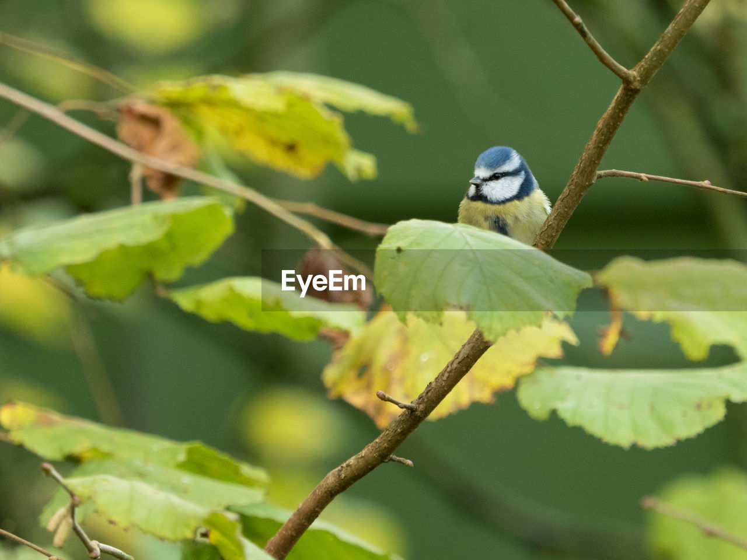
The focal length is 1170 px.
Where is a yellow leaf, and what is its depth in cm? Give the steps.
Position in the image: (427, 357)
Edge pixels: (322, 375), (578, 341)
Span in the image = √((578 - 322)² + (375 - 341)²) = 258 px
Real span ≈ 13.1 cm
Distance = focal length · real span / span in the image = 1170 · 13.1 / 258 = 59.4 cm
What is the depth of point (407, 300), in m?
0.460
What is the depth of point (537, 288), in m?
0.453
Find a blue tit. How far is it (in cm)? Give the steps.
Position in the image: (504, 196)
Edge pixels: (482, 153), (530, 244)
Span in the image = √((530 - 482)² + (244 - 153)²) = 103 px
Real span ≈ 5.4 cm
Distance = focal length · real span / span in the image = 1170 · 5.4 / 103 = 61.3 cm
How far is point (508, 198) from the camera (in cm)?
61.3
